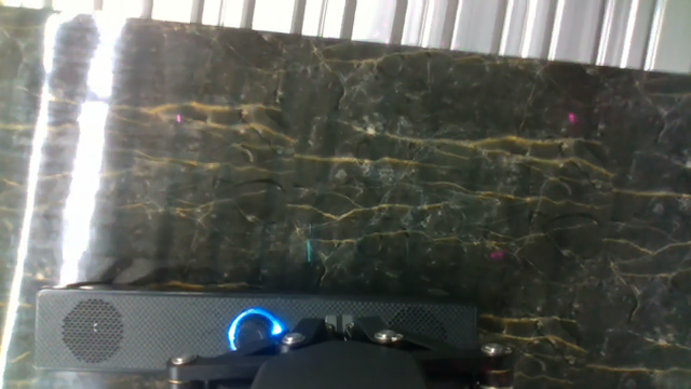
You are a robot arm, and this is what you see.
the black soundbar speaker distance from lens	0.336 meters.
